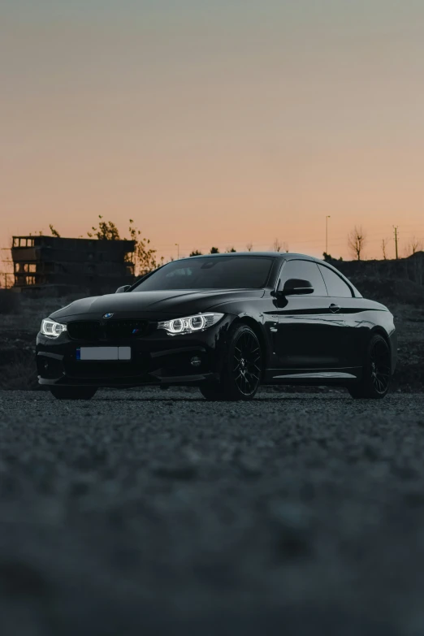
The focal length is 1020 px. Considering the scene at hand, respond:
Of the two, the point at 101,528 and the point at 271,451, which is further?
the point at 271,451

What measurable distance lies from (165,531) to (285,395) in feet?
33.7

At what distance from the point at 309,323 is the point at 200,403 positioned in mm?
1981

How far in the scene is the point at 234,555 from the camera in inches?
100

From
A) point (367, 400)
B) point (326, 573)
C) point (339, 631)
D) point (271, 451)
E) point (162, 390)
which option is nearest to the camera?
point (339, 631)

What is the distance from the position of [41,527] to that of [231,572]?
0.74 m

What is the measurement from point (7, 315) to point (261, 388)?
19238 mm

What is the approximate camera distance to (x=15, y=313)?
1357 inches

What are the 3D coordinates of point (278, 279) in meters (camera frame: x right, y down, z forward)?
(0.69, -0.41, 10.70)

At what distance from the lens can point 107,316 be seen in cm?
969

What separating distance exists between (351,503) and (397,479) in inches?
20.4

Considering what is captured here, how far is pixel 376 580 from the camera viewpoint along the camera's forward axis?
233cm

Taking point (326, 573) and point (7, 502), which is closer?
point (326, 573)

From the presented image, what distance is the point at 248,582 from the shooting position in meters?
2.30

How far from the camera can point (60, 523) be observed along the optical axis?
2.97m

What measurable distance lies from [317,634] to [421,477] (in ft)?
6.23

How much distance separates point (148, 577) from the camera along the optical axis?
2367 mm

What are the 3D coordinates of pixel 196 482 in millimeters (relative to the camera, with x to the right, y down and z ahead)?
(-57, 597, 3701)

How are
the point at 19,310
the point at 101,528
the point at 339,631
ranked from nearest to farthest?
the point at 339,631 < the point at 101,528 < the point at 19,310

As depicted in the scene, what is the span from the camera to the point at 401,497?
11.0ft

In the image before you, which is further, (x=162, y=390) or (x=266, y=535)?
(x=162, y=390)

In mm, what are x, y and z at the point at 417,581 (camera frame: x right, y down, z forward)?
(469, 601, 2334)

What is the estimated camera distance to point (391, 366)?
467 inches
